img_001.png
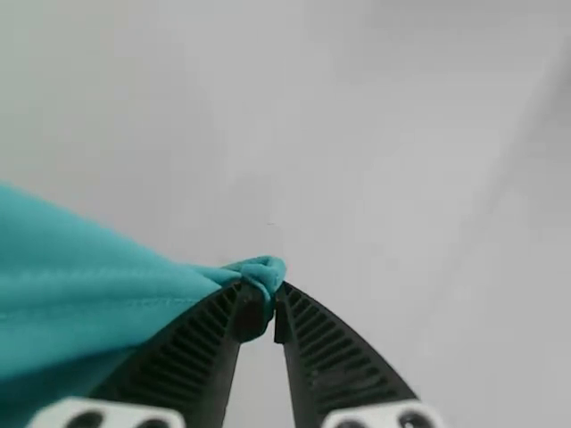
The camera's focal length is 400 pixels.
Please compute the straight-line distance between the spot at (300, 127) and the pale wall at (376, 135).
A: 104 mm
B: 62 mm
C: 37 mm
B
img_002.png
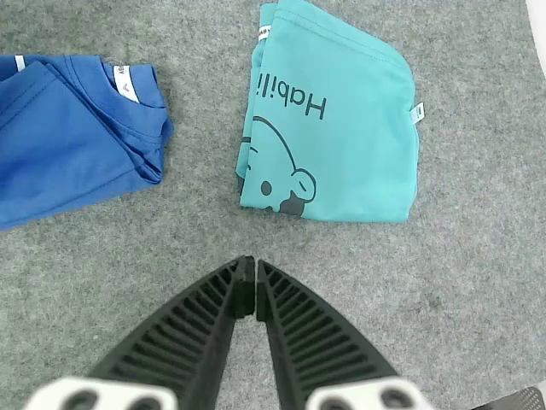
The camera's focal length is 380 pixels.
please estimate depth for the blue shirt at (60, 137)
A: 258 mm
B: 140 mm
A
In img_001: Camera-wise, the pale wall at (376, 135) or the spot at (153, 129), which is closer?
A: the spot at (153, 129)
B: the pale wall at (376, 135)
A
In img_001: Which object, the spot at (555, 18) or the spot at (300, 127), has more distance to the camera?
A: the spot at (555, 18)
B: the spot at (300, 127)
A
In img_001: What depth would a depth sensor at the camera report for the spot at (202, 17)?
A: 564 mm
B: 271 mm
B
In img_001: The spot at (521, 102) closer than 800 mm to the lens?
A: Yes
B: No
A
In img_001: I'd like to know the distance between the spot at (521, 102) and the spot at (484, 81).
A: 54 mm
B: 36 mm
B
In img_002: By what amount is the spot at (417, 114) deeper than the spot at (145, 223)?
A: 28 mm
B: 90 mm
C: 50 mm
C
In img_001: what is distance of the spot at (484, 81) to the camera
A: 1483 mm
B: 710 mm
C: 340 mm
C
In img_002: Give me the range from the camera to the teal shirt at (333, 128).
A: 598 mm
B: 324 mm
B
